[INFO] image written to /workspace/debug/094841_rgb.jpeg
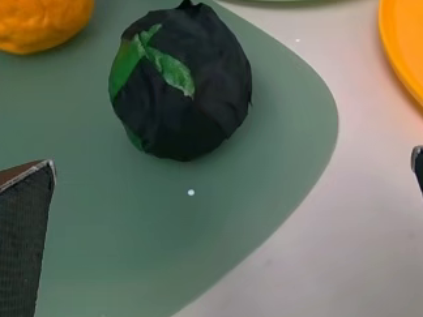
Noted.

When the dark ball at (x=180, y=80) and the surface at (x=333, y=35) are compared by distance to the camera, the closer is the dark ball at (x=180, y=80).
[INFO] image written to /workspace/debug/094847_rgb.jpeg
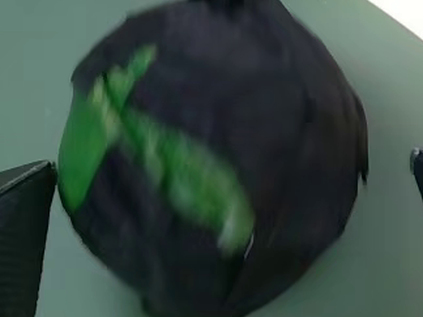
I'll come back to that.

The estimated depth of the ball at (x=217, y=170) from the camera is 8.0 cm.
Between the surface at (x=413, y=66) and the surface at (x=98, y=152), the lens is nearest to the surface at (x=98, y=152).
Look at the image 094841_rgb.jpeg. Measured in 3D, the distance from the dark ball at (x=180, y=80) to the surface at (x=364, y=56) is 12.6 cm.
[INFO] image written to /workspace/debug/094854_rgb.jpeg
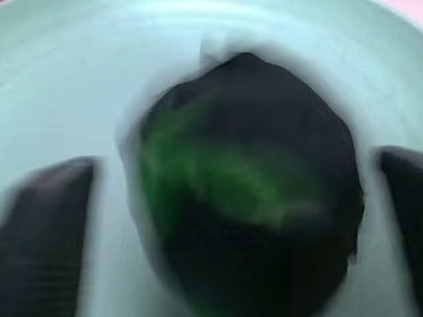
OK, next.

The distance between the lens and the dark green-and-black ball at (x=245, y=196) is 8.1 cm.
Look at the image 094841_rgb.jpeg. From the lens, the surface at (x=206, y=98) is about 19.5 cm away.
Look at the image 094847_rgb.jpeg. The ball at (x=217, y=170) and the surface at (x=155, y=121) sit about 1.3 cm from each other.
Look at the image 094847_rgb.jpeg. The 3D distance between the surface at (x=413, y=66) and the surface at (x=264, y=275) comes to 8.9 cm.
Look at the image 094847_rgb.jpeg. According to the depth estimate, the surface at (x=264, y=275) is 9.2 cm from the camera.
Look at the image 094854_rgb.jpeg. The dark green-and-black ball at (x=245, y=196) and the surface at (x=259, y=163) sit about 0.6 cm from each other.
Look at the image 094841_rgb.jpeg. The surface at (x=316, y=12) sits 29.6 cm from the camera.
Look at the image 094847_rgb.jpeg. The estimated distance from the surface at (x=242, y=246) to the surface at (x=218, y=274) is 0.7 cm.
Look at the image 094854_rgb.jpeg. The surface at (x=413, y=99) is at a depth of 16.9 cm.
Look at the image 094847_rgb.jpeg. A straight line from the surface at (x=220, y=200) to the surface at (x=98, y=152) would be 2.2 cm long.
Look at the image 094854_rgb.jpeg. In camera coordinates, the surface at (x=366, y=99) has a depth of 17.9 cm.
